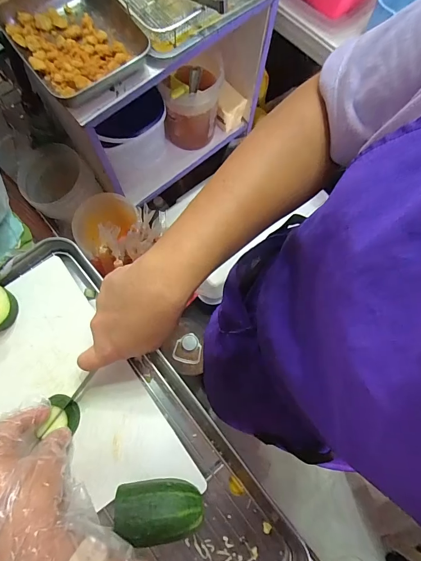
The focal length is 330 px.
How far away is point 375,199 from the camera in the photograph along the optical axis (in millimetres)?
194

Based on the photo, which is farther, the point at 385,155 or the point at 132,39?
the point at 132,39

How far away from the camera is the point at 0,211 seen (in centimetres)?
34.8

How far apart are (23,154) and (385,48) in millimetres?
838

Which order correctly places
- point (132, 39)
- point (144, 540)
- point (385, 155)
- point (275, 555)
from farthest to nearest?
1. point (132, 39)
2. point (275, 555)
3. point (144, 540)
4. point (385, 155)

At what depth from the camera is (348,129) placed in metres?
0.253

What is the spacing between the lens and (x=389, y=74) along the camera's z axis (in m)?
0.222

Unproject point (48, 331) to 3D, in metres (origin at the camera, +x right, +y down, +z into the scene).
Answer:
(-0.167, 0.052, 0.331)

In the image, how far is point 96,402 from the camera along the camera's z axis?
1.046 feet

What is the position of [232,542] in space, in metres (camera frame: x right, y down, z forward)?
(0.020, 0.242, 0.303)

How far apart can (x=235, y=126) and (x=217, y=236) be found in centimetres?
85.9

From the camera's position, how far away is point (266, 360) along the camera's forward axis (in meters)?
0.368

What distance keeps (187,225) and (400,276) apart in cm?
15.0

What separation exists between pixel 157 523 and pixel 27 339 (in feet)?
0.687

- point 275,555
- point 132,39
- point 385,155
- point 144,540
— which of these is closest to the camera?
point 385,155

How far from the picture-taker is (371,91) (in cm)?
23.2

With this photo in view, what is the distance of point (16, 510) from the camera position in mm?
203

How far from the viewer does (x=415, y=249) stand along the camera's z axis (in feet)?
0.535

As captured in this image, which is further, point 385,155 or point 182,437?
point 182,437

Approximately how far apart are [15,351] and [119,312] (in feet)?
0.506

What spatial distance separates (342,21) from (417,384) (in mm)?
888

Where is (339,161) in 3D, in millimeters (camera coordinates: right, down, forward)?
(104, -97, 277)

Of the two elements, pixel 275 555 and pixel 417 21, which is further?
pixel 275 555
